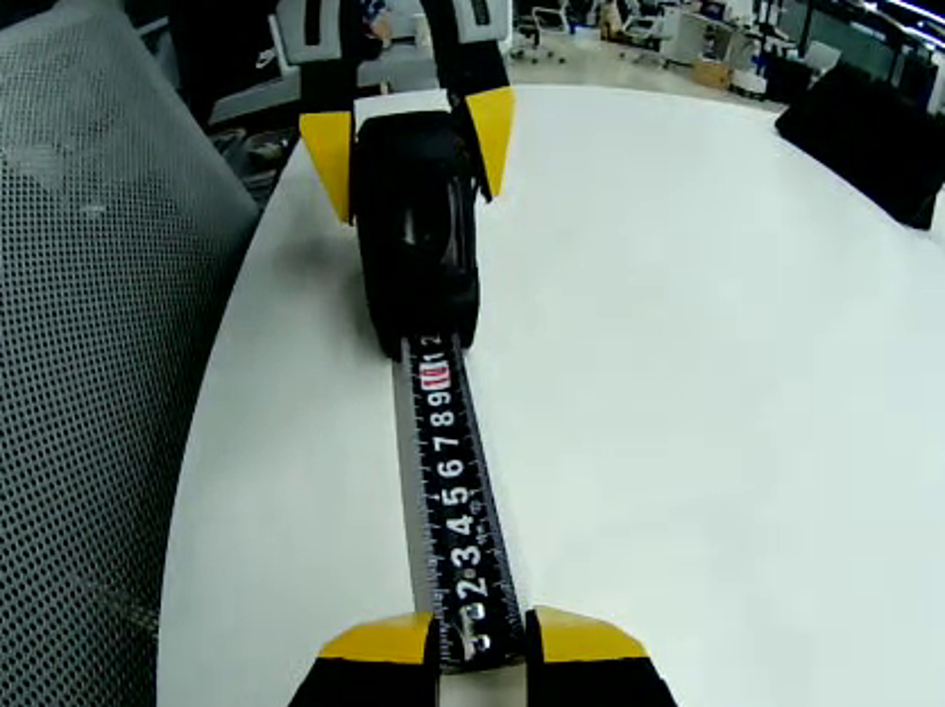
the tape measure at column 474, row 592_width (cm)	2
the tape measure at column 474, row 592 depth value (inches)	5
